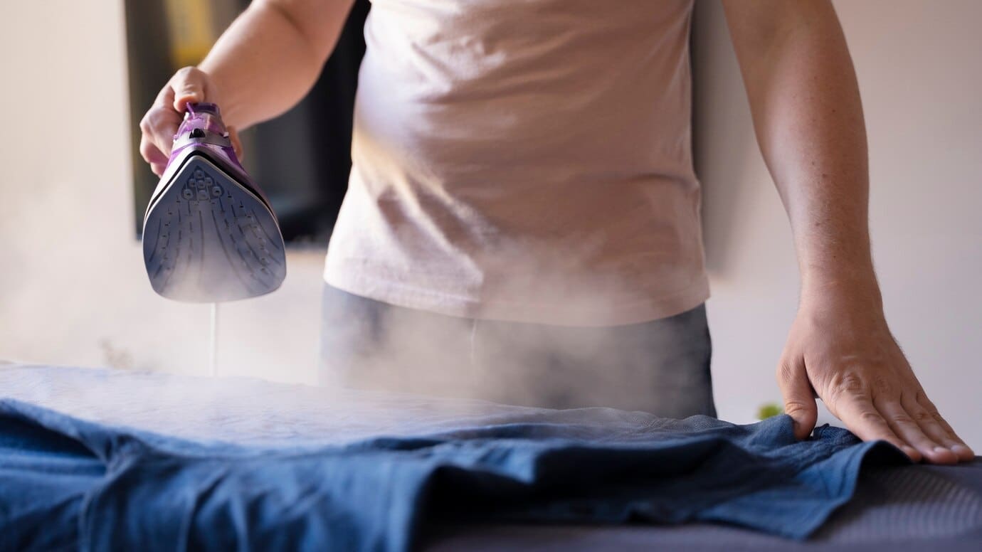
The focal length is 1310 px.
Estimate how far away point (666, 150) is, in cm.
126.6
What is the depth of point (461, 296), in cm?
123.5
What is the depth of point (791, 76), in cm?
114.5
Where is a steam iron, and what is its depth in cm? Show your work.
Location: (210, 221)
Endpoints: (191, 103), (222, 299)
Size in pixels = sqrt((222 - 191)^2 + (299 - 103)^2) = 198 px
Actual size ≈ 16.4 cm
Distance = focal length * actual size / size in pixels = 1310 * 16.4 / 198 = 108.5 cm
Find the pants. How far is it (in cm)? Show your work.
Location: (517, 360)
Endpoints: (323, 342), (709, 374)
Size in pixels = sqrt((709 - 323)^2 + (374 - 342)^2) = 387 px
Actual size ≈ 37.3 cm
Distance = focal length * actual size / size in pixels = 1310 * 37.3 / 387 = 126.3 cm
